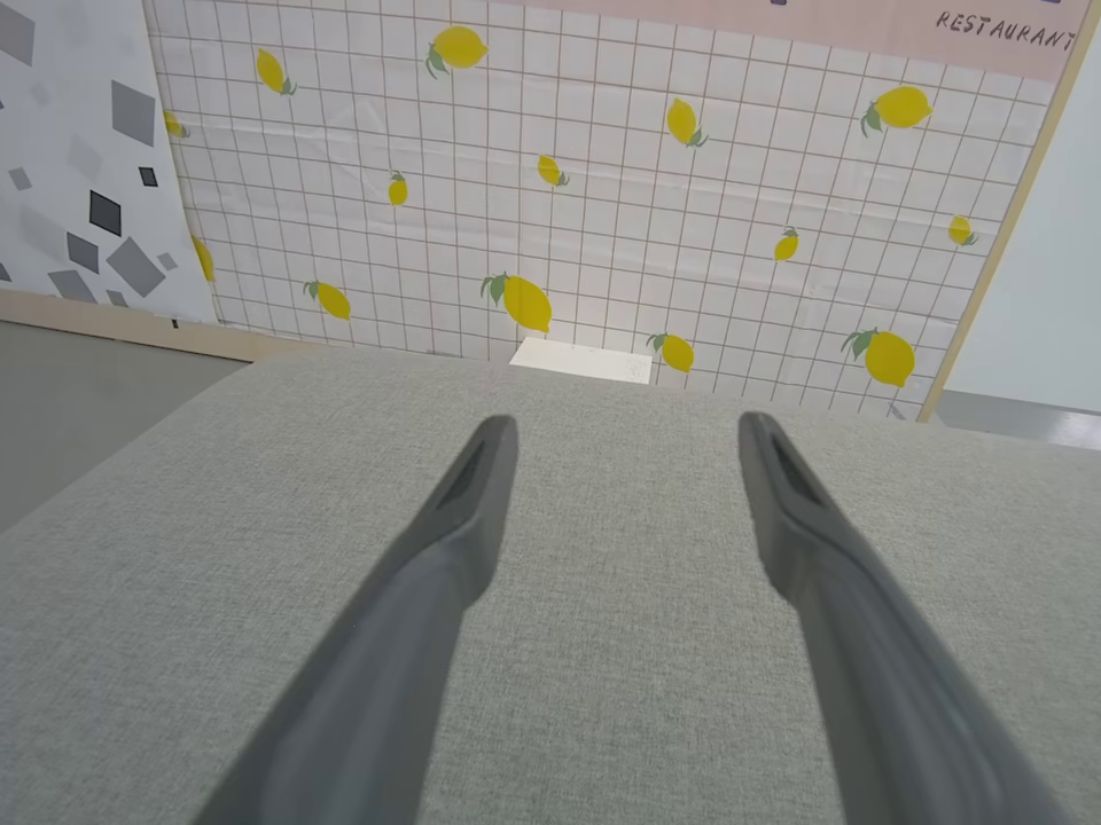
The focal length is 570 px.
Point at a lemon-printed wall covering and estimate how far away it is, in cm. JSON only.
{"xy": [701, 196], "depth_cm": 78.4}
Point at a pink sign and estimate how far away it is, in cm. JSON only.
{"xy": [997, 36], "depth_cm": 64.8}
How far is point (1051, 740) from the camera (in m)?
0.20
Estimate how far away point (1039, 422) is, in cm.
105.7
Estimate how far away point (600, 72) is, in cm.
72.3
